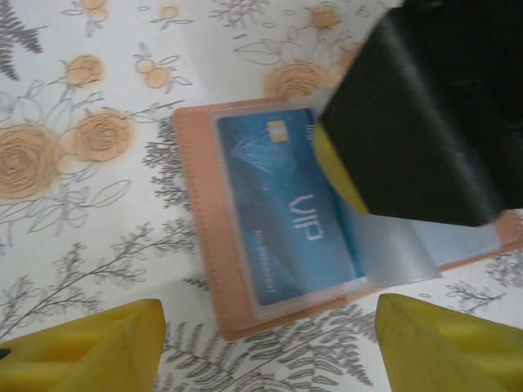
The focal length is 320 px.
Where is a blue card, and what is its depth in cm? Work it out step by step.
Pixel: (283, 200)
Edges: (257, 113), (309, 293)
Span in the image = sqrt((309 - 257)^2 + (293 - 113)^2) = 187 px
Physical span: about 8.7 cm
Distance from the camera = focal length * physical span / span in the image = 320 * 8.7 / 187 = 14.9 cm
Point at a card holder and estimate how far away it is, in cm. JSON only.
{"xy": [239, 318], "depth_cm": 13.3}
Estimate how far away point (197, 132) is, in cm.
14.7
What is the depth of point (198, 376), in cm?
13.9
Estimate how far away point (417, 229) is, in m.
0.146
